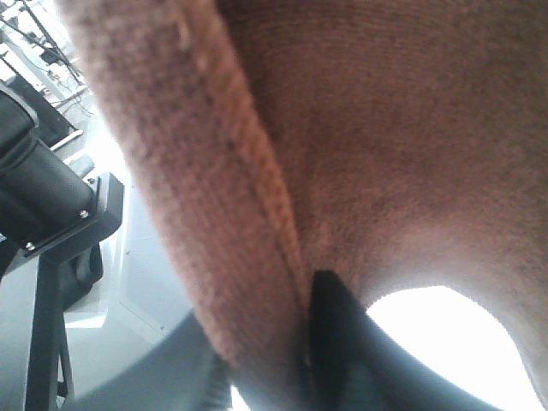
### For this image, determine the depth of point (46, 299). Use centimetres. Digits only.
31.5

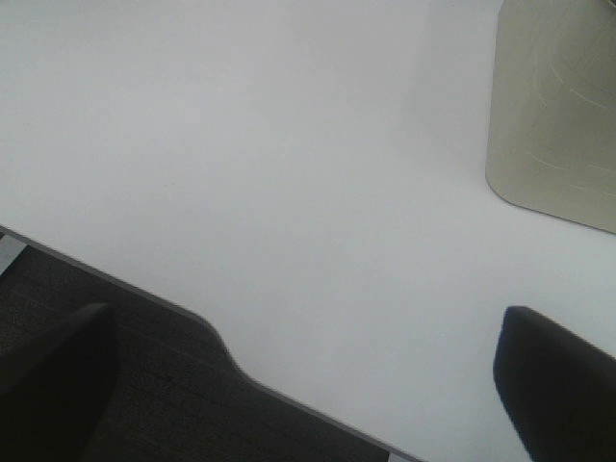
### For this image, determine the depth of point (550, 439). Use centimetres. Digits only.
9.9

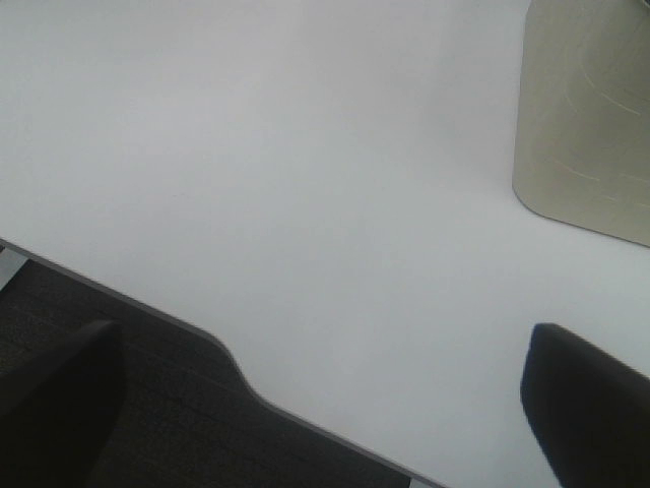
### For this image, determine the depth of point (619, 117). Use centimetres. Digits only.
31.3

